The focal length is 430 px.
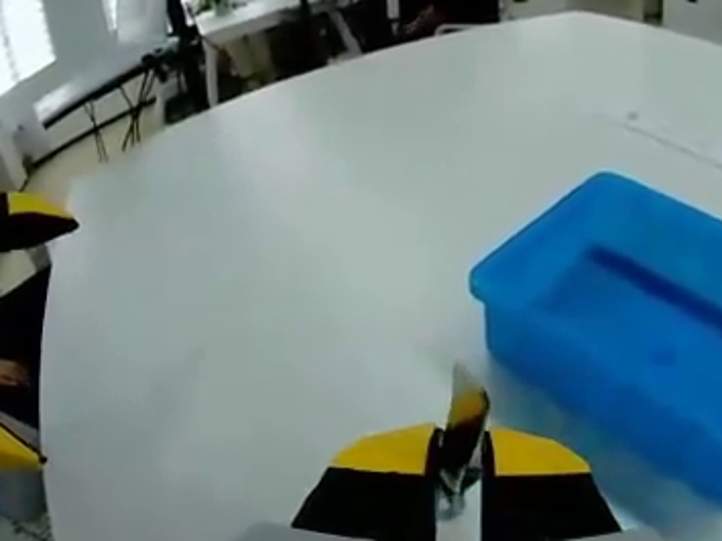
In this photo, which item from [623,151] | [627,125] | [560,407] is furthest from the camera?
[627,125]

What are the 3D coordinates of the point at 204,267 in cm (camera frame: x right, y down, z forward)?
(-11.9, 0.0, 31.2)

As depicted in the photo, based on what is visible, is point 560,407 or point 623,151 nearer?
point 560,407

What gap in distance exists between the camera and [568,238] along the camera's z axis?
213 millimetres

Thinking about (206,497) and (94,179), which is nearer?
(206,497)

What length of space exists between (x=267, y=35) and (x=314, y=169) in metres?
2.390

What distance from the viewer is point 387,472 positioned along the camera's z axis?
0.268 ft

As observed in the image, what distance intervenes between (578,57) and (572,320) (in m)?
0.516

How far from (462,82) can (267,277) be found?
37.3 centimetres

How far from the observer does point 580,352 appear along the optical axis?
0.467ft

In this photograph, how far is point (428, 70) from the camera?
0.559 m

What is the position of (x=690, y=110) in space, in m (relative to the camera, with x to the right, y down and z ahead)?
(0.366, -0.176, 0.355)

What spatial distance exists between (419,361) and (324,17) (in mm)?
2183

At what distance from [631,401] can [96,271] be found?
15.87 inches

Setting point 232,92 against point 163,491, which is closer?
point 163,491

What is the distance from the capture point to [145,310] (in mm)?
289

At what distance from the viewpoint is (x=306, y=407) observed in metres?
0.209

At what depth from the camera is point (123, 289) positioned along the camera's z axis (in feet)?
1.028

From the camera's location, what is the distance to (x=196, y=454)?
0.650 feet

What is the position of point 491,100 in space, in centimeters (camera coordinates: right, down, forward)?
(14.2, -19.1, 44.0)

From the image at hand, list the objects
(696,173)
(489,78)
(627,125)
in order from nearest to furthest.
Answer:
(696,173) < (627,125) < (489,78)

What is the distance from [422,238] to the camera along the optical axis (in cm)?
28.6

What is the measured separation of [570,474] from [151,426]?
220 millimetres
